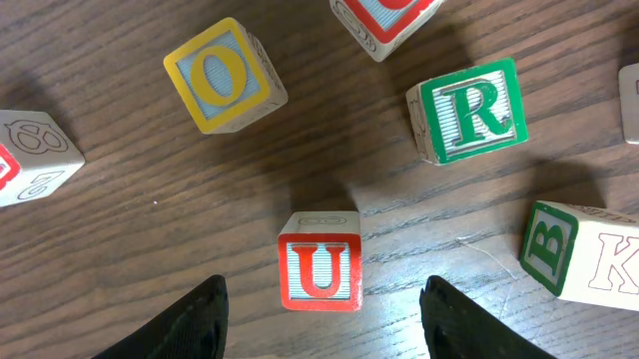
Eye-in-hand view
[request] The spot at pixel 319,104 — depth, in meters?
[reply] about 0.136 m
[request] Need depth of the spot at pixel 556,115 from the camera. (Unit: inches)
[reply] about 5.0 in
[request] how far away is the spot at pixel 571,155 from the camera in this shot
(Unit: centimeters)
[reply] about 12.9 cm
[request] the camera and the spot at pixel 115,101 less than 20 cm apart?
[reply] yes
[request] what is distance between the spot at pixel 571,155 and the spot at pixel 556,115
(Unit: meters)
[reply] about 0.018 m
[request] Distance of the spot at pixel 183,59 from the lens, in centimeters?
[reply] about 11.0 cm
